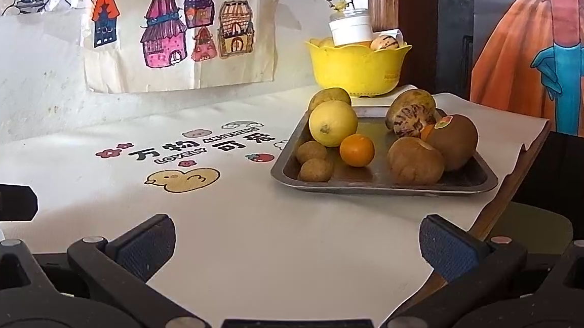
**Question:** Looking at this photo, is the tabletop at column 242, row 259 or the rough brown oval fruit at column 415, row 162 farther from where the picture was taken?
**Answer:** The rough brown oval fruit

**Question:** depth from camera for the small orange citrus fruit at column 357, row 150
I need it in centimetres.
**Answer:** About 37.5 centimetres

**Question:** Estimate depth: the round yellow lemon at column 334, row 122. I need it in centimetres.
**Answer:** About 42.1 centimetres

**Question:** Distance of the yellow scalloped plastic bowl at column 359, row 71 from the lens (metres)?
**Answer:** About 0.678 metres

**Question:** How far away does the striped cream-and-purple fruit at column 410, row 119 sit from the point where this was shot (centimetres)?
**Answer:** About 43.1 centimetres

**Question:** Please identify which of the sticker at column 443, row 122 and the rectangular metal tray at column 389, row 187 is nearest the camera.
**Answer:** The rectangular metal tray

